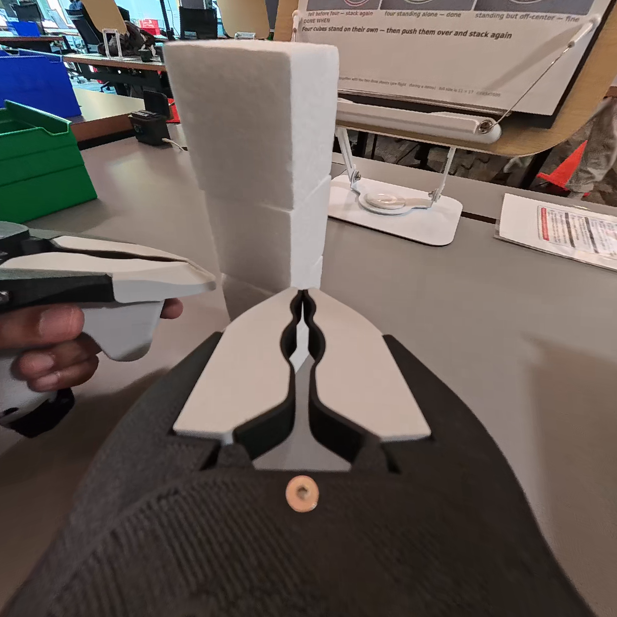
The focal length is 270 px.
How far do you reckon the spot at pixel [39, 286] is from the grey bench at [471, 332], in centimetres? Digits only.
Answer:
31.2
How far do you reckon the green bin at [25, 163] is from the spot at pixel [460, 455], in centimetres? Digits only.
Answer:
52.4
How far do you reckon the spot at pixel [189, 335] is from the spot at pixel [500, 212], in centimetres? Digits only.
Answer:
50.1
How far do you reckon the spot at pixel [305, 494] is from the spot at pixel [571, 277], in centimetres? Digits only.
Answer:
42.9
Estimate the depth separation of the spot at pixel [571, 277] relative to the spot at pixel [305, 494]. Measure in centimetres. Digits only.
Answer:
28.0
